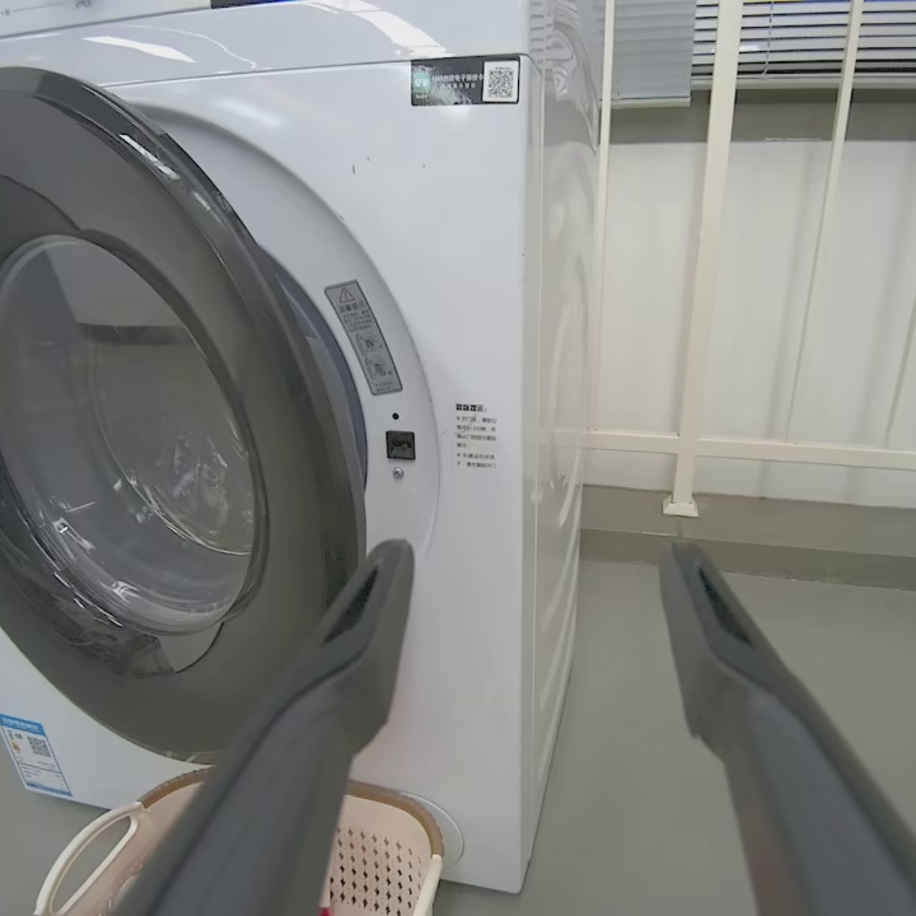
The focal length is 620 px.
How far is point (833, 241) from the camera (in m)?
1.242
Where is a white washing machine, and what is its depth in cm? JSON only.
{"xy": [153, 148], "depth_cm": 35.7}
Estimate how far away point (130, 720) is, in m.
0.574
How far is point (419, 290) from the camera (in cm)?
42.1
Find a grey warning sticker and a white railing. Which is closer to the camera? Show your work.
Grey warning sticker: pixel (345, 294), depth ~ 44.9 cm
White railing: pixel (763, 449), depth ~ 134.8 cm
Depths: 44.9 < 134.8
Answer: grey warning sticker
